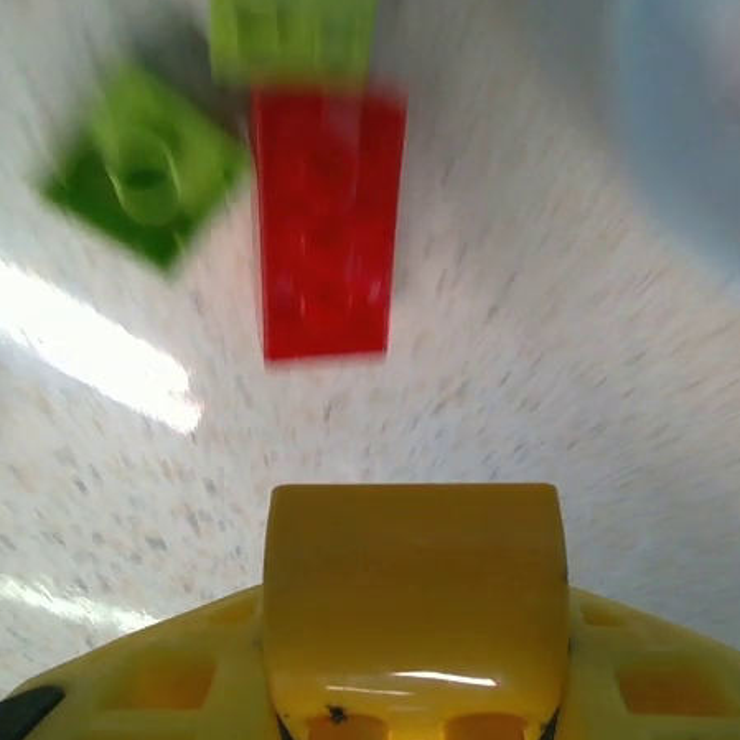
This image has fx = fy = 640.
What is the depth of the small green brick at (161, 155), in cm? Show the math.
True size ≈ 3.2 cm
Edge pixels: (110, 237), (192, 107)
Size in pixels = √((192 - 110)² + (237 - 107)²) = 154 px
Distance = focal length · true size / size in pixels = 640 · 3.2 / 154 = 13.3 cm
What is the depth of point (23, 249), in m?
0.15
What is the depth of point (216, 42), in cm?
12.2
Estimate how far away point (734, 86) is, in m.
0.18
